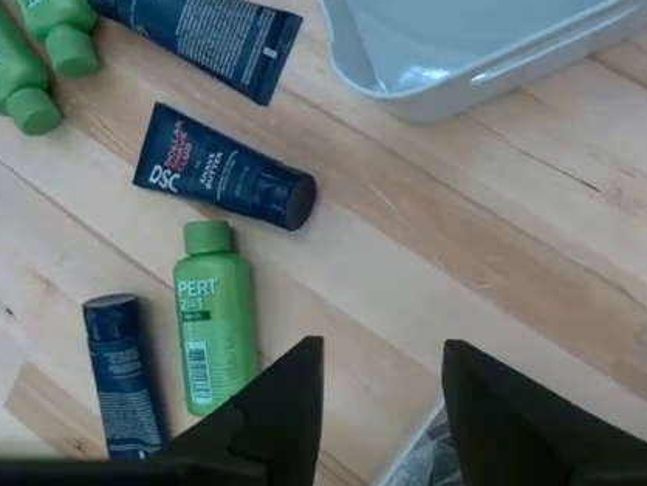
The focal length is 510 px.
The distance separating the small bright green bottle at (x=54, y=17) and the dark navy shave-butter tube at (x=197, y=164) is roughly 109 mm.
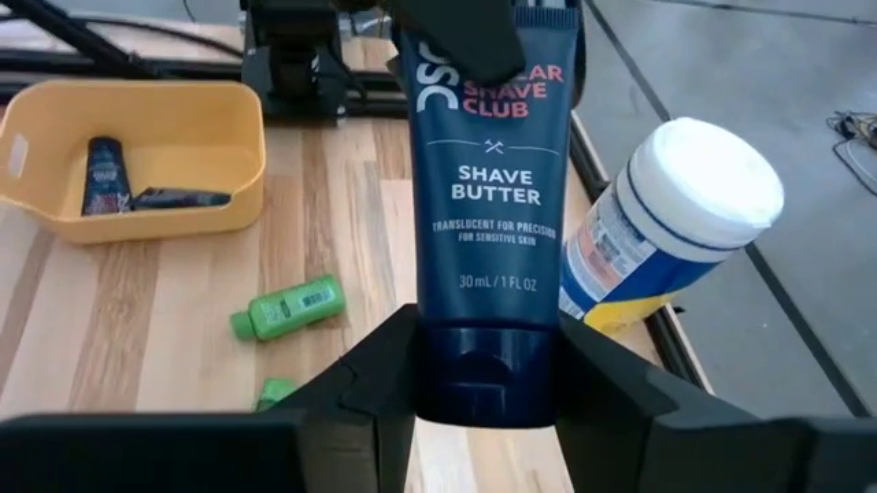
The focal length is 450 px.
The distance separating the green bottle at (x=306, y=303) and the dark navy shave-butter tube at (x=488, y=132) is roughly 340 mm.
